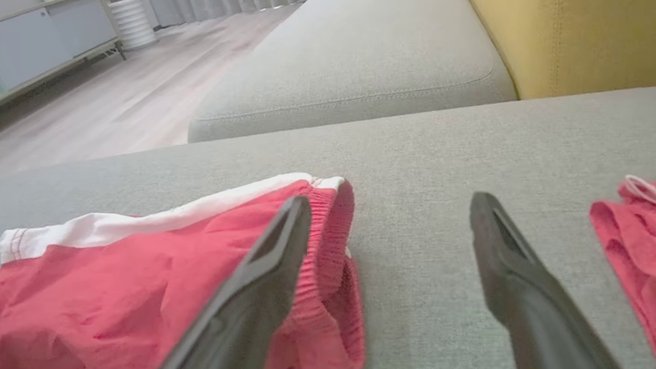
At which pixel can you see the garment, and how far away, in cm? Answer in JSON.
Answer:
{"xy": [110, 305], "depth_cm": 22.8}

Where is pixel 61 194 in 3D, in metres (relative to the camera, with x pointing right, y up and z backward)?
(-0.290, -0.011, -0.474)

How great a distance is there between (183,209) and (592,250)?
263 millimetres

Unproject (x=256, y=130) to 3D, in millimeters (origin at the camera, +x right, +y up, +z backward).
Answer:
(-115, 88, -667)

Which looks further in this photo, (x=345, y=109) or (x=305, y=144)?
(x=345, y=109)

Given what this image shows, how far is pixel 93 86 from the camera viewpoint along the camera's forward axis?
260.5 cm

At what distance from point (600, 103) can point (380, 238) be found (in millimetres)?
278

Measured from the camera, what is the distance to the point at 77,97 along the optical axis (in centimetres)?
248.1

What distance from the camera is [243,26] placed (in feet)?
10.501

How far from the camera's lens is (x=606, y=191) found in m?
0.243

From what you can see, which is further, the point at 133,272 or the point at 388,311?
the point at 133,272

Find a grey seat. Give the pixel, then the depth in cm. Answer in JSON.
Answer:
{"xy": [351, 46], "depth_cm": 72.1}

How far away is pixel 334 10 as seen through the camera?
1.062 meters

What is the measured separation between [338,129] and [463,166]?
0.172 meters

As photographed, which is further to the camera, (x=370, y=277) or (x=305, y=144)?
(x=305, y=144)

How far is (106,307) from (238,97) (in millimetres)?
518

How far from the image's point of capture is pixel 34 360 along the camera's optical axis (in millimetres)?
222

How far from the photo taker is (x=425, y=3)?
93.1 centimetres

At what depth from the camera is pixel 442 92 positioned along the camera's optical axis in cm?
58.0
